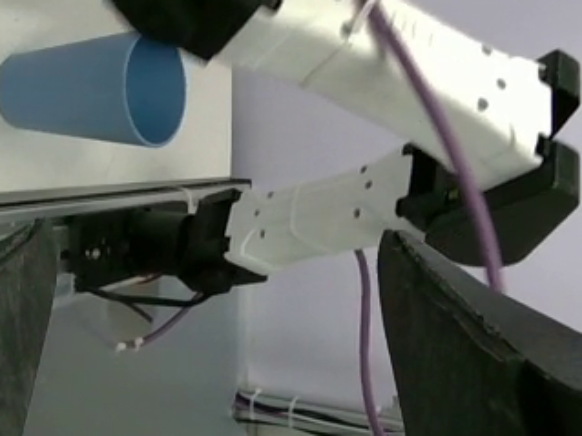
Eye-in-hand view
viewer distance to point x=502, y=321	9.6 centimeters
point x=453, y=250 z distance from camera	46.7 centimeters
point x=396, y=123 z-depth	39.1 centimeters
closest between point x=75, y=108 and point x=289, y=400	point x=75, y=108
nearer the camera, point x=4, y=68 or point x=114, y=278	point x=4, y=68
point x=114, y=278 distance from point x=75, y=108	20.7 centimeters
